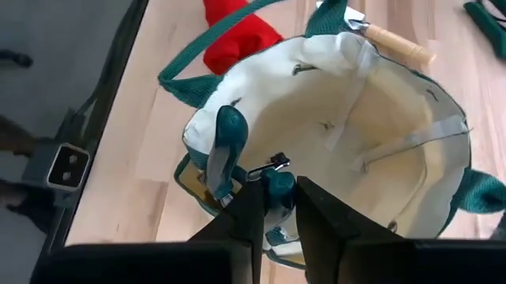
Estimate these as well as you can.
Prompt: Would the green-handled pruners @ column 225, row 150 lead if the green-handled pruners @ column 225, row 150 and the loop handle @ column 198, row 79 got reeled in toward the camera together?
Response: Yes.

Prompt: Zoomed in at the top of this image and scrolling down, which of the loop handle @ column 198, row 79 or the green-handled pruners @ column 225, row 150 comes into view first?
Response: The loop handle.

